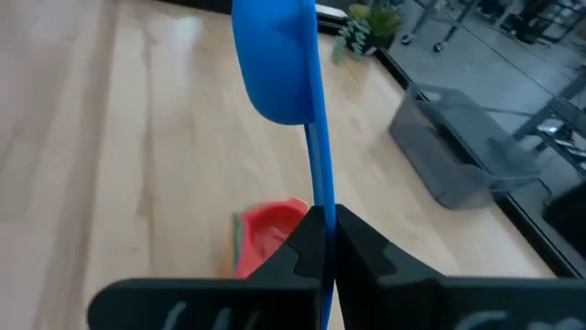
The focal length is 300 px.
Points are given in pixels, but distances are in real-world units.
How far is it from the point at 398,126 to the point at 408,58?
2.999m

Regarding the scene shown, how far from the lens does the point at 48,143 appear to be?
0.923 feet

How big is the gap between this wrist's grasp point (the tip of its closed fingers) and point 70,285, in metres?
0.214

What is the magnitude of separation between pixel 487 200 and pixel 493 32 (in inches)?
214.62

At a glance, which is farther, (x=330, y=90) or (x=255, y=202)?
(x=330, y=90)

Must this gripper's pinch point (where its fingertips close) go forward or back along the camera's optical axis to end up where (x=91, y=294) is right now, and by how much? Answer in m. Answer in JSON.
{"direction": "forward", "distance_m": 0.104}

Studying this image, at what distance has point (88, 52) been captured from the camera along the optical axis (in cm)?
38.2

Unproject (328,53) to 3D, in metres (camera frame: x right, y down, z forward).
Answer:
(0.069, -0.236, 0.621)

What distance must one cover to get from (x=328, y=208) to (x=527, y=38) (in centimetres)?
580.4

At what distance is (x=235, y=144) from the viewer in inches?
14.19

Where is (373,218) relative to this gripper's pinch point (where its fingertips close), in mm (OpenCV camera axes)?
(82, 44, 244)

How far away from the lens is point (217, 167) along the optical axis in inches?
12.96

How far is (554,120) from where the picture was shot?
91.23 inches

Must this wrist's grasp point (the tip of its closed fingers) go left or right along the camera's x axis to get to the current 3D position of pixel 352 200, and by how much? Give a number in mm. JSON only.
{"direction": "right", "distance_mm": 60}

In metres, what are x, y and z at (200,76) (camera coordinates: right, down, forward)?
(-0.138, -0.130, 0.427)

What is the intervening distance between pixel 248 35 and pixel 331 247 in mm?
65

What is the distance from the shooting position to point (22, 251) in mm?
217

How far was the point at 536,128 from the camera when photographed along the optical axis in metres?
2.413

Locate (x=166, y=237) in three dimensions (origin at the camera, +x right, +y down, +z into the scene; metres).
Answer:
(-0.113, 0.062, 0.259)

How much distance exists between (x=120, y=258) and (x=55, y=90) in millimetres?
221

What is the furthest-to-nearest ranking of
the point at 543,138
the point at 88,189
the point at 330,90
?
the point at 543,138
the point at 330,90
the point at 88,189

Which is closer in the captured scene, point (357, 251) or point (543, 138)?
point (357, 251)

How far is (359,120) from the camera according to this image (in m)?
0.487

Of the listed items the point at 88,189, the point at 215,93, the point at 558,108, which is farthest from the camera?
the point at 558,108

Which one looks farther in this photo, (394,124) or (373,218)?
(394,124)

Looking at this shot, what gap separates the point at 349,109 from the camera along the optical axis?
0.499 meters

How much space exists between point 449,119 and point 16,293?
0.571m
